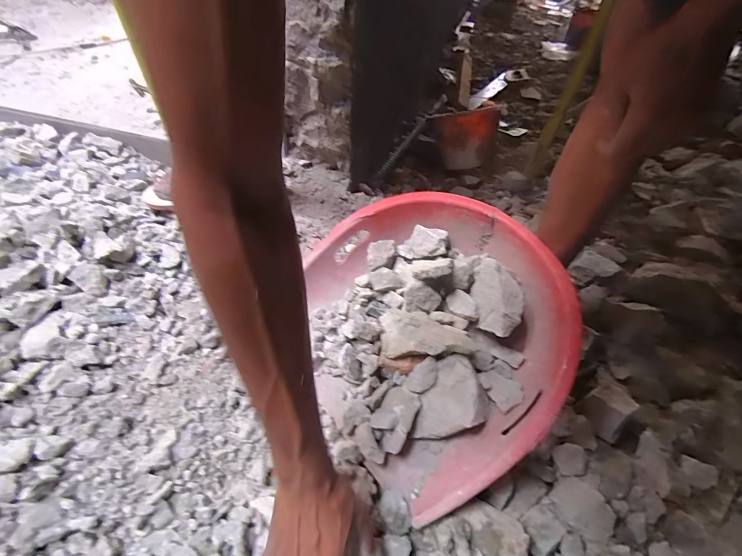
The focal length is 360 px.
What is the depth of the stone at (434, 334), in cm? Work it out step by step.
Endpoints: (381, 351), (477, 346)
Real span ~ 14.2 cm
Apparent span = sqrt((477 - 381)**2 + (351 - 346)**2) = 96 px
Depth = focal length * real span / apparent span = 360 * 14.2 / 96 = 53.2 cm
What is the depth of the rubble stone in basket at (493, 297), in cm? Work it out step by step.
Endpoints: (486, 257), (505, 337)
Real span ~ 13.0 cm
Apparent span = sqrt((505 - 486)**2 + (337 - 257)**2) = 82 px
Depth = focal length * real span / apparent span = 360 * 13.0 / 82 = 57.1 cm
